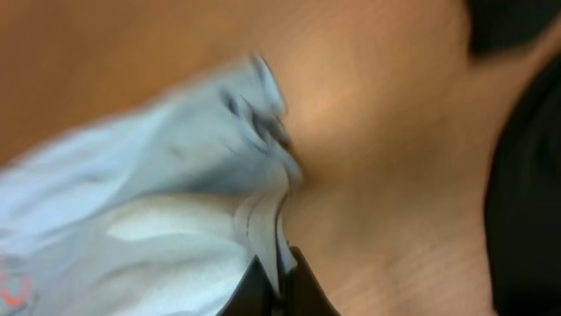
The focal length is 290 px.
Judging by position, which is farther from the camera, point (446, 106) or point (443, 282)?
point (443, 282)

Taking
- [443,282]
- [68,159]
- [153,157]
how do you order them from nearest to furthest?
[443,282], [153,157], [68,159]

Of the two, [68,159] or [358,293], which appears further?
[68,159]

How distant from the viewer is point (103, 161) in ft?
1.108

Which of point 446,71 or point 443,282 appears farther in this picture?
point 443,282

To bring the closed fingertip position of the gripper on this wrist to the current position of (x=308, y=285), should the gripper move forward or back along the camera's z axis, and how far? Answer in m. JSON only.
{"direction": "back", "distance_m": 0.030}

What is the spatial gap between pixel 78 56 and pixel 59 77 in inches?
1.57

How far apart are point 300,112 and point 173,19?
0.170 meters

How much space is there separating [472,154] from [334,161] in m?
0.126

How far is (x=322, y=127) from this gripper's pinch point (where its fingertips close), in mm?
207

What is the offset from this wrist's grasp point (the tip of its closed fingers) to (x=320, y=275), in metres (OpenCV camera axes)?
(0.047, 0.094, 0.216)

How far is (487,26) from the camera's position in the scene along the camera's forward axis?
231 mm

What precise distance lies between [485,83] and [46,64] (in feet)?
1.581

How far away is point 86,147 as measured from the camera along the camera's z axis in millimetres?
340

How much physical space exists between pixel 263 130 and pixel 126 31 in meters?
0.193

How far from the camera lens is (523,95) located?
0.798 ft

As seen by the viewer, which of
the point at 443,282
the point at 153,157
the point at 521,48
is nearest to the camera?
the point at 521,48

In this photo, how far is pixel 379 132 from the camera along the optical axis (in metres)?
0.275

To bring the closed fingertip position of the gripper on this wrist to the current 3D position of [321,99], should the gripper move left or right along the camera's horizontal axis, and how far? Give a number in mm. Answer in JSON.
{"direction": "right", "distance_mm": 43}

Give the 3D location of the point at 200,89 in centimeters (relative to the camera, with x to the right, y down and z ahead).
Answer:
(-8.3, -7.2, 30.4)

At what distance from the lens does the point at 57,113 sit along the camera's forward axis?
35.6 centimetres

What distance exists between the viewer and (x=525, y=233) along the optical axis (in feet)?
0.836

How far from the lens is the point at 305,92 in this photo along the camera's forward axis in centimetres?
28.4

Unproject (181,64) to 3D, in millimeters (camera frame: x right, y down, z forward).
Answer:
(-105, -100, 308)

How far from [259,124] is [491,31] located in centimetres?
21.6

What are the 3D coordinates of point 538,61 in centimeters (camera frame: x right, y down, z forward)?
(22.0, -8.0, 23.8)

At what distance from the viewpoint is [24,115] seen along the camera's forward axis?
0.368m
